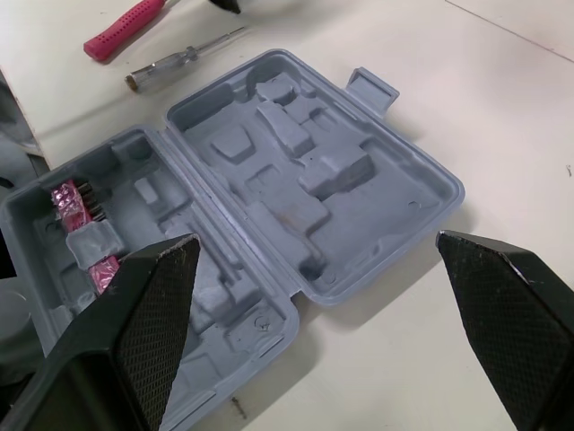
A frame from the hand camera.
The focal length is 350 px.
Depth-wise, which is further back, pixel [319, 231] or pixel [61, 118]?
pixel [61, 118]
Would you say pixel [282, 124] lies more than 0.1 m from where the camera is? Reply YES or NO.
YES
what depth is pixel [102, 214] at
around 0.240 m
Tell me how far it is between pixel [319, 231] and pixel [239, 348].
around 0.083 m
